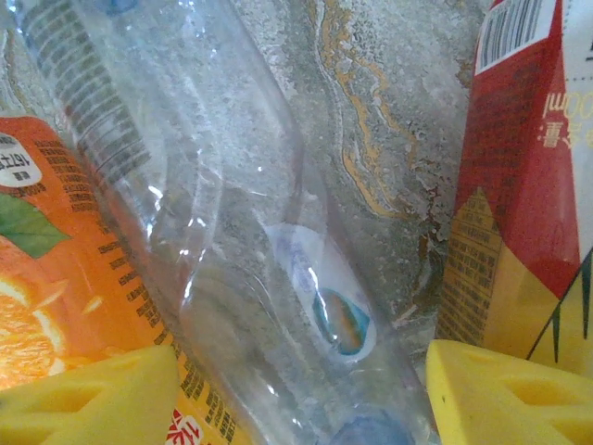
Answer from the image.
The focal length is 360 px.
How far sideways must you move the gripper to be aligned with the blue cap at (369, 430)? No need to be exact. Use a full sentence.

For the fingers to line up with the blue cap at (369, 430), the hand should shift 1 in right.

What forward advance puts the fingertips level with the blue cap at (369, 430)? No need to be exact. Use a full sentence.

Counting only the direction the gripper points, the blue cap at (369, 430) is ahead of the jaw tips by 1 in.

What vertical jog, in the tool frame, puts the fingertips in line with the blue cap at (369, 430)? No need to be exact. Use a full sentence.

On the wrist cam picture, the blue cap at (369, 430) is away from where the fingers aim, vertically, by 3 in down.

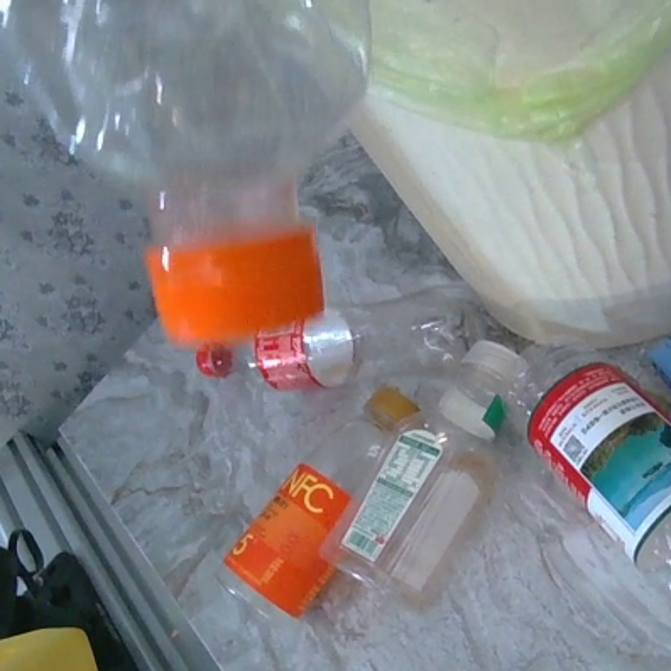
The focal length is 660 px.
How far sideways must you move the gripper to be aligned with the orange NFC bottle at (286, 541)? No need to be exact. Use a full sentence.

For the fingers to line up with the orange NFC bottle at (286, 541), the hand should shift 3 in left.

What forward advance puts the fingertips level with the orange NFC bottle at (286, 541)? No need to be exact. Use a full sentence.

Counting only the direction the gripper points, the orange NFC bottle at (286, 541) is ahead of the jaw tips by 10 in.

